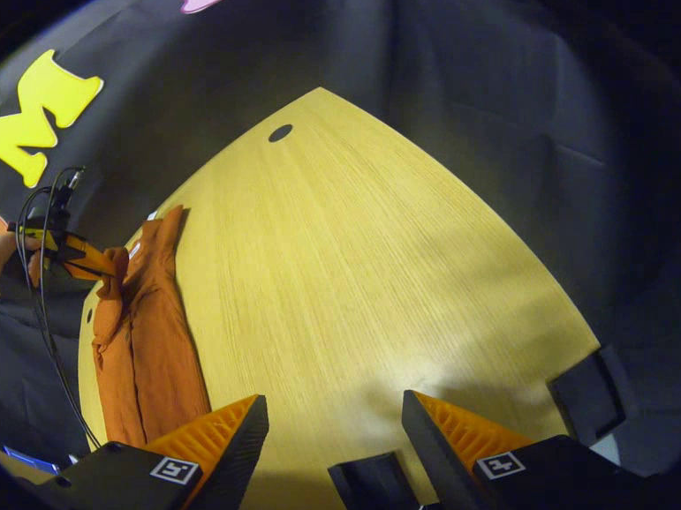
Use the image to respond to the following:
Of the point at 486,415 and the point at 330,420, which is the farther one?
the point at 330,420

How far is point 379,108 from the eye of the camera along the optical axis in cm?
66.1

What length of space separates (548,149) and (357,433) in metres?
0.640

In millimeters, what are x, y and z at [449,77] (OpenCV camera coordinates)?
(262, -498, 525)

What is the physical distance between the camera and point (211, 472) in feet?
0.191

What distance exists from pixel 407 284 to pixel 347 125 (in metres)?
0.321

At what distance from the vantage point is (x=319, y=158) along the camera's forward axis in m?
0.392

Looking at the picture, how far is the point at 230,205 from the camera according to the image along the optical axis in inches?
17.62

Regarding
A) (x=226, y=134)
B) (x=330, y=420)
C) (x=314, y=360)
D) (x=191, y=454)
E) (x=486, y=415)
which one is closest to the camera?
(x=191, y=454)

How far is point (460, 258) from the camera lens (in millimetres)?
217

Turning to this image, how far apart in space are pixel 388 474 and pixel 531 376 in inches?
4.99

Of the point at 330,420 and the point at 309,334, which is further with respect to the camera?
the point at 309,334

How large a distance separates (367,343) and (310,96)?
0.614m

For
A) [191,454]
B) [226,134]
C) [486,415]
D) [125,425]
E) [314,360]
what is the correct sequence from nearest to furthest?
[191,454] < [486,415] < [314,360] < [125,425] < [226,134]

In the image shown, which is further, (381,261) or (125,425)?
(125,425)

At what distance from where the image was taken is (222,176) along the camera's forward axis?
1.752ft

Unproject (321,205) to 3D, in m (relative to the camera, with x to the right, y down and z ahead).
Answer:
(-0.023, -0.068, 0.332)

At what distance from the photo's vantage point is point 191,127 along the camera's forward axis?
515 mm

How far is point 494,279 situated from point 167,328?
0.418 metres

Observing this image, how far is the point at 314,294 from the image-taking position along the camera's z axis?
269mm

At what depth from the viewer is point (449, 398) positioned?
6.47 inches

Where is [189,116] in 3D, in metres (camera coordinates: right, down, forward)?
(-0.323, -0.351, 0.487)

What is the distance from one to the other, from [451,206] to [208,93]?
0.553 meters
